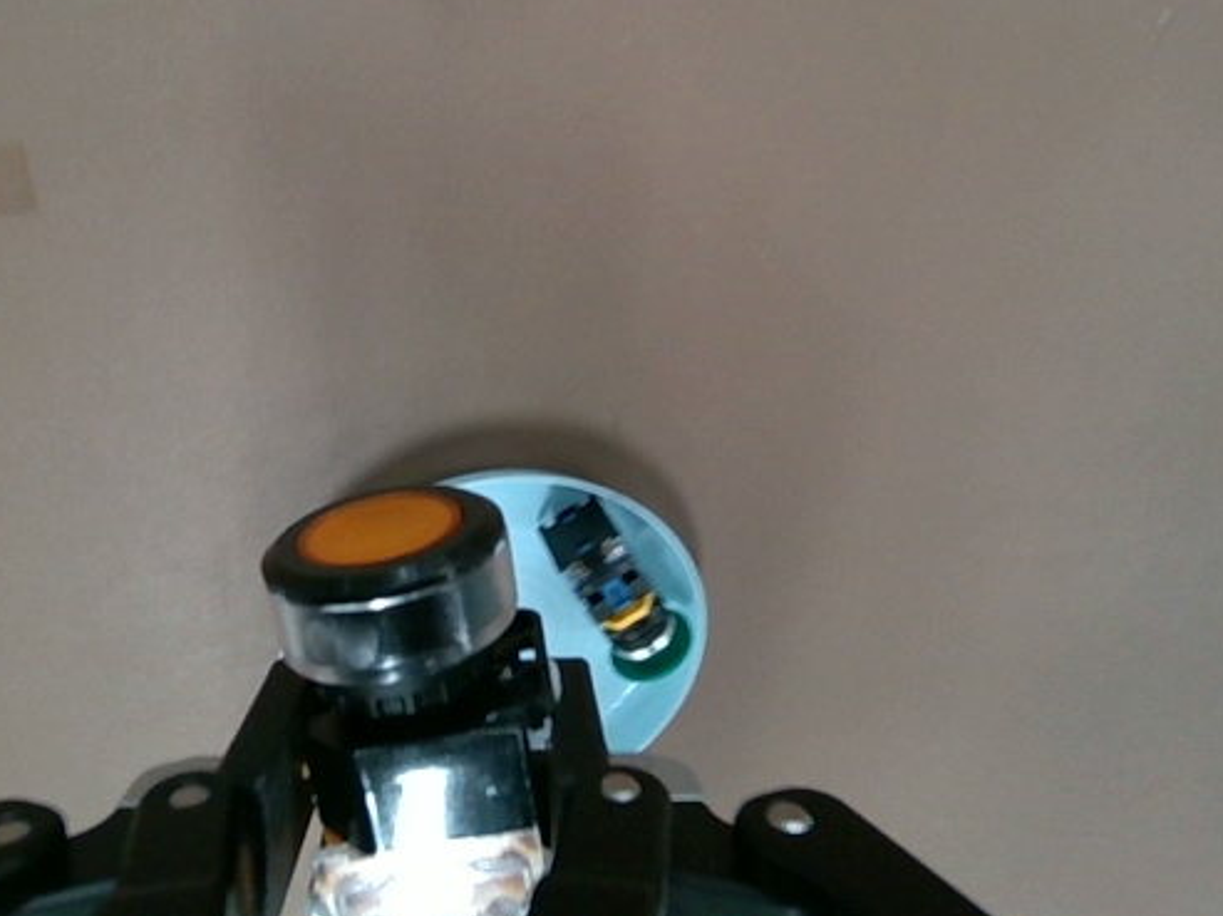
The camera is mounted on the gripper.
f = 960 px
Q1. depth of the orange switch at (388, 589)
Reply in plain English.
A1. It's about 12.9 centimeters away.

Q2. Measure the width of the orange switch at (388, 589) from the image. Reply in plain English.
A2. 3.5 centimeters

